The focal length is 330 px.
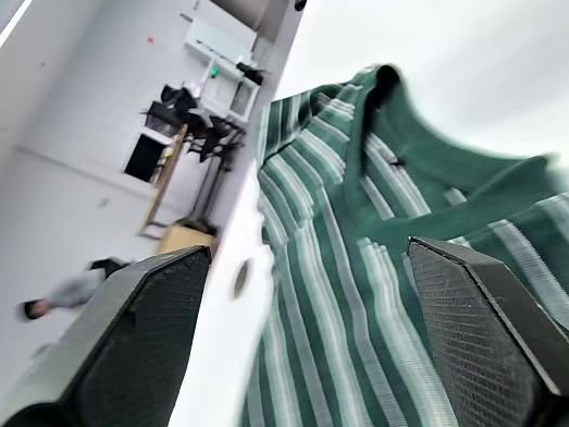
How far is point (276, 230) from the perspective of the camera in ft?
1.07

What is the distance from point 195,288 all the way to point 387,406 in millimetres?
134

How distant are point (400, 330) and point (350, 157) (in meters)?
0.14

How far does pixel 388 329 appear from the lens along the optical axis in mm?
179

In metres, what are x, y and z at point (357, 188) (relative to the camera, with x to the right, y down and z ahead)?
(0.056, -0.018, 0.252)

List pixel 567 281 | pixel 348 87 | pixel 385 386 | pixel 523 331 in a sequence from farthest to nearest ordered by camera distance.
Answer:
pixel 348 87 > pixel 385 386 > pixel 567 281 > pixel 523 331

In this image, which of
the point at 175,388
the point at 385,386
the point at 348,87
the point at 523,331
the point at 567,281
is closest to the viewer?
the point at 523,331

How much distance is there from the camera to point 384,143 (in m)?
0.26

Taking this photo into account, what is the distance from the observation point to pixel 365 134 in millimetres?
279

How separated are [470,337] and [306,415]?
180 mm

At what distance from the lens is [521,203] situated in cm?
14.8

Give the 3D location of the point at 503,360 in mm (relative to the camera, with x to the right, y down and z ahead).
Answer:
(38, 26, 56)

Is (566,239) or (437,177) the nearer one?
(566,239)

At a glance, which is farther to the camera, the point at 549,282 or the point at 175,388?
the point at 549,282

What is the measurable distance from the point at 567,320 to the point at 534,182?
0.06m

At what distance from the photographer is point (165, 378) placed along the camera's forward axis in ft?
0.23

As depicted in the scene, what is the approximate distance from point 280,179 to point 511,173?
225mm

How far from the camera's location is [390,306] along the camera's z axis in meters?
0.19

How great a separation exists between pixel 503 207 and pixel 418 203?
5.8cm

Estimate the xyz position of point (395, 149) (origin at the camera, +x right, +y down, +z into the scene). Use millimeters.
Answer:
(82, -47, 246)

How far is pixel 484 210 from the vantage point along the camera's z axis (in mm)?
160

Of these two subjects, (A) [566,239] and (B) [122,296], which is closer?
(B) [122,296]

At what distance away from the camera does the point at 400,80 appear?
0.28m
